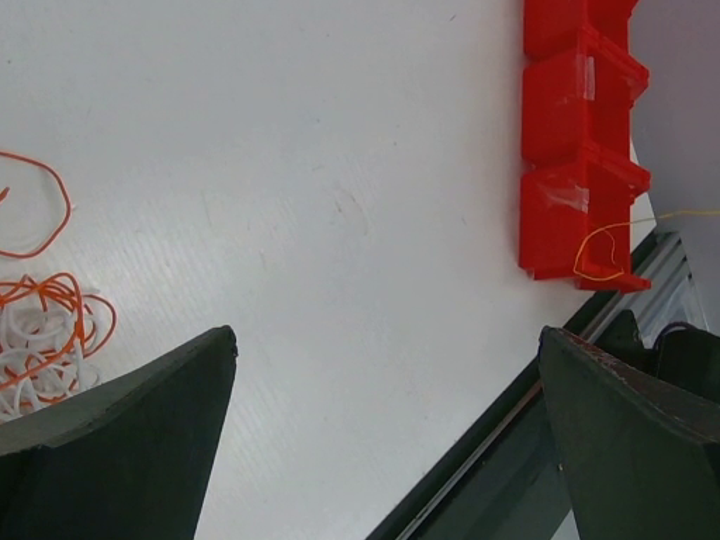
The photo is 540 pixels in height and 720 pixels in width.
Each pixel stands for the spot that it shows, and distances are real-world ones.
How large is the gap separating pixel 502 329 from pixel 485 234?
0.10 meters

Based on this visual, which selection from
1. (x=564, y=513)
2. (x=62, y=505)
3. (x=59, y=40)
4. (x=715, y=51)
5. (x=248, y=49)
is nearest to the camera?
(x=62, y=505)

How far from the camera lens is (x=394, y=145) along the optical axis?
1.542 feet

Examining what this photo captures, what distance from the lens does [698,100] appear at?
0.71 m

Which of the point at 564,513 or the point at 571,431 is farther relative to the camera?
the point at 564,513

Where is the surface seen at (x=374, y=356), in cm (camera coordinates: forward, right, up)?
(43.9, 1.2, -6.9)

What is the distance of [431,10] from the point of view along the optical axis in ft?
1.68

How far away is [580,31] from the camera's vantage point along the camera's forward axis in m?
0.53

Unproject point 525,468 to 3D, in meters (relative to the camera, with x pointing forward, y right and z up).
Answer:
(0.536, 0.164, -0.198)

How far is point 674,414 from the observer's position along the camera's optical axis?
83mm

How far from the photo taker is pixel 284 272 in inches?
15.60

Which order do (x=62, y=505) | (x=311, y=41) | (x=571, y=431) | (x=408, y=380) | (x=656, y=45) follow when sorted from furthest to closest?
(x=656, y=45), (x=408, y=380), (x=311, y=41), (x=571, y=431), (x=62, y=505)

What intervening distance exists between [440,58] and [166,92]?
26.8 cm

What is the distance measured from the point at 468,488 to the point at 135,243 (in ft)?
1.15

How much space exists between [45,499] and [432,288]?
0.43 metres

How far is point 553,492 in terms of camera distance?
560mm

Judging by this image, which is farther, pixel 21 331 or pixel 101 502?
pixel 21 331

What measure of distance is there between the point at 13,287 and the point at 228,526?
0.633ft

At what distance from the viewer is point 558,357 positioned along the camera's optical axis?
12.9 centimetres

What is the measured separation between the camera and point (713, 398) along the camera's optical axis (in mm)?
504

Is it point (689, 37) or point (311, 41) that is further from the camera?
point (689, 37)

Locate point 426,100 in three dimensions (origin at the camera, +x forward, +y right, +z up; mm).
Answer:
(499, 61, 154)

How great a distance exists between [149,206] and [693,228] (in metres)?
0.76
